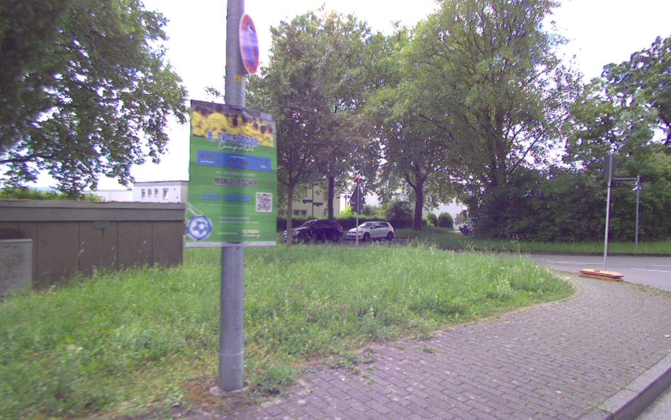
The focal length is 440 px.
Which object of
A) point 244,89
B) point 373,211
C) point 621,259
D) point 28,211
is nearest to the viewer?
point 244,89

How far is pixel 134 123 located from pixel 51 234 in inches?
695

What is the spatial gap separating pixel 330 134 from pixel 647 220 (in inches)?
689

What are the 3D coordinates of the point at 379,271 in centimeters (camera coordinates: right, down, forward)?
(69, 92, 680)

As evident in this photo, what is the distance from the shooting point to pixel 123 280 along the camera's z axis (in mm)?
6840

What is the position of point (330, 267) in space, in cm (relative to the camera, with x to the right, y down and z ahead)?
(-9, 103, 818)

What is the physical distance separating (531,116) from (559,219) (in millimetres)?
5207

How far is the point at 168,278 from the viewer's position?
7308 millimetres

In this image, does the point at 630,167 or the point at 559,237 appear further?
the point at 559,237

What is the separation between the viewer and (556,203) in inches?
878

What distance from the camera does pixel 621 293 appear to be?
25.7 ft

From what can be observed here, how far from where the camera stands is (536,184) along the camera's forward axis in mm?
24296

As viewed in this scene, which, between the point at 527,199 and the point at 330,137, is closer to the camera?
the point at 330,137

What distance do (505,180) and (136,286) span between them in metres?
24.3

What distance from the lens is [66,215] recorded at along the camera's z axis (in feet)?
25.1

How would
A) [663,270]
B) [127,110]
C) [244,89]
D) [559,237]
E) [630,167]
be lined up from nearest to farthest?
1. [244,89]
2. [663,270]
3. [630,167]
4. [559,237]
5. [127,110]

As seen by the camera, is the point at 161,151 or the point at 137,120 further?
the point at 161,151

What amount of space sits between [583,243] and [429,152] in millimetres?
9859

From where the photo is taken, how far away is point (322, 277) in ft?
21.6

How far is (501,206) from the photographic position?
1043 inches

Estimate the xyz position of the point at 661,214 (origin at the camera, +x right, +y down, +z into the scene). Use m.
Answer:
(17.80, 0.24, 23.78)

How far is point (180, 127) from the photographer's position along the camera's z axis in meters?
24.9

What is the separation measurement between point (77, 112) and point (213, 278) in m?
19.4
